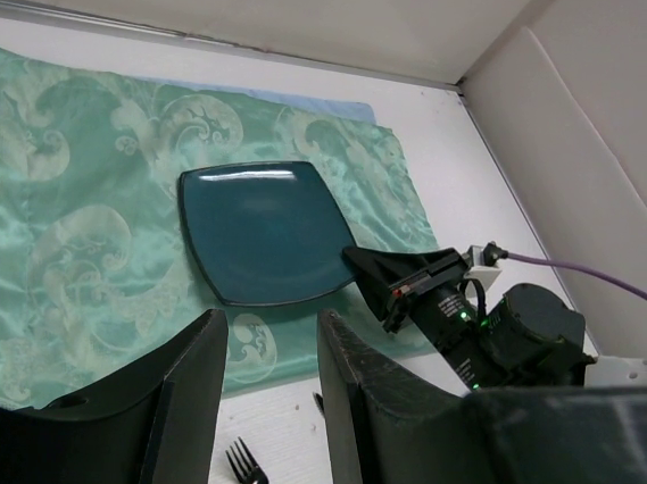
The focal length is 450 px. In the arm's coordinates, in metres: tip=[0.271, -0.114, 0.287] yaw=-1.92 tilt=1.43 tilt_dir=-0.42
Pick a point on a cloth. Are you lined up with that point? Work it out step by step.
Cloth: pixel (94, 282)
Where the gripper would land if it went straight down: (137, 441)
Offset right in the picture ~ -0.059 m
Offset up in the picture ~ 0.132 m
Picture right, in the arm's axes = (cos(yaw), sin(yaw)) = (cos(-1.92), sin(-1.92)) = (-0.342, -0.940)
Picture up, in the arm's axes = (-sin(yaw), cos(yaw)) = (0.940, -0.342)
Move = offset right * picture right + offset up * picture up = -0.059 * (-0.342, -0.940) + 0.132 * (0.940, -0.342) = (0.144, 0.010) m
Goal = tip + move = (0.271, -0.114) + (0.144, 0.010) = (0.415, -0.104) m
Distance to move = sqrt(0.144**2 + 0.010**2) = 0.144 m
Lined up (within 0.02 m)? 0.144 >= 0.02, so no
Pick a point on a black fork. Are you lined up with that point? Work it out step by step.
Black fork: pixel (251, 477)
Where the gripper would land if it went straight down: (137, 441)
Offset right in the picture ~ 0.102 m
Offset up in the picture ~ -0.023 m
Picture right, in the arm's axes = (cos(yaw), sin(yaw)) = (cos(-1.92), sin(-1.92)) = (-0.342, -0.940)
Picture up, in the arm's axes = (-sin(yaw), cos(yaw)) = (0.940, -0.342)
Move = offset right * picture right + offset up * picture up = 0.102 * (-0.342, -0.940) + (-0.023) * (0.940, -0.342) = (-0.057, -0.088) m
Goal = tip + move = (0.271, -0.114) + (-0.057, -0.088) = (0.214, -0.202) m
Distance to move = sqrt((-0.057)**2 + (-0.088)**2) = 0.105 m
Lined up (within 0.02 m)? 0.105 >= 0.02, so no
